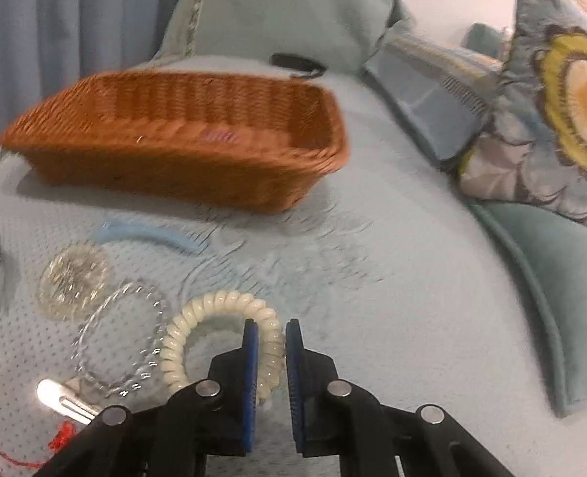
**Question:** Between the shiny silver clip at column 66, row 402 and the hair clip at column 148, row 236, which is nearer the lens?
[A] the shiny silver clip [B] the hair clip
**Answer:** A

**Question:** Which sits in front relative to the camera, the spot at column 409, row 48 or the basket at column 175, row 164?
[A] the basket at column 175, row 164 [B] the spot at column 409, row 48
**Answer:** A

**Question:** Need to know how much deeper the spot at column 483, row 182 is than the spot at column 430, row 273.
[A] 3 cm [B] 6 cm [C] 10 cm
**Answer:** C

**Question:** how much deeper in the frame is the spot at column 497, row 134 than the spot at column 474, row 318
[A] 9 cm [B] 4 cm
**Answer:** A

